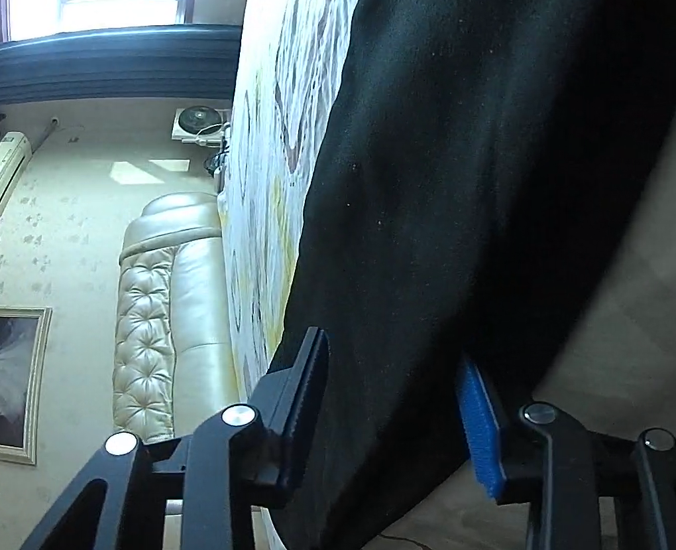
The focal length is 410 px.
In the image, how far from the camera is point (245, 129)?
891mm

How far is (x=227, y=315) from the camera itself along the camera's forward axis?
5.674 ft

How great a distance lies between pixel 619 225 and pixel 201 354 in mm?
1715

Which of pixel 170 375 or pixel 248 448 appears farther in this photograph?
pixel 170 375

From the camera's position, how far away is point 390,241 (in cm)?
14.5

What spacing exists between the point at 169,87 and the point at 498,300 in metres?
3.606

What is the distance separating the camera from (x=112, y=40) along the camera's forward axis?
251.5 centimetres

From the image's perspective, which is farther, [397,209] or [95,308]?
[95,308]

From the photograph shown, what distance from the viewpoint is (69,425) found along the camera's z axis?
5.222 feet

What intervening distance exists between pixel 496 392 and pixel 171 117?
364.2 cm

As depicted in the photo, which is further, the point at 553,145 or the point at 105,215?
the point at 105,215

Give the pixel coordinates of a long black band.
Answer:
(487, 89)

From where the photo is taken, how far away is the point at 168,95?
3037mm

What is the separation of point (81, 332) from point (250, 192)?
5.807 ft

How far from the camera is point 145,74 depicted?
282.8 cm

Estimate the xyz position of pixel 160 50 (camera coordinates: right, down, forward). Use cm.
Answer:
(-151.2, -175.4, 271.5)

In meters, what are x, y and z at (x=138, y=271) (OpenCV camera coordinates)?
(-1.039, 0.000, 1.940)

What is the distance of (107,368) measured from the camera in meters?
1.816
